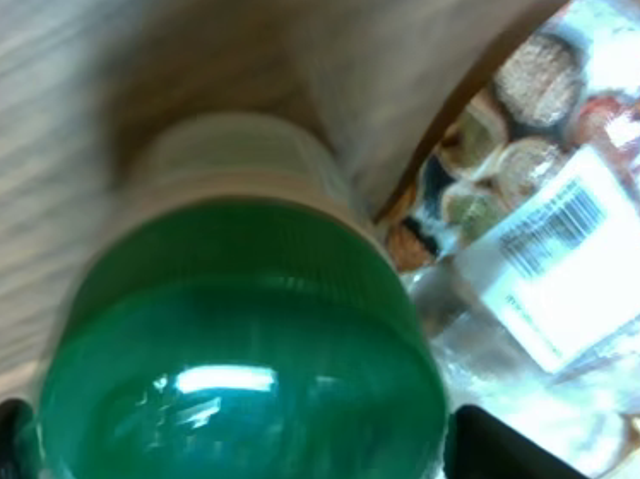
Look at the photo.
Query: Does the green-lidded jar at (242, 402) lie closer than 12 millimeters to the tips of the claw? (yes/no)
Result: no
